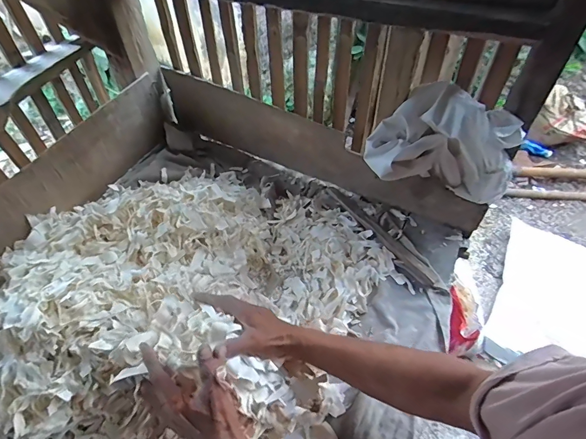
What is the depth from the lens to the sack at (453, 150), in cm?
64.1
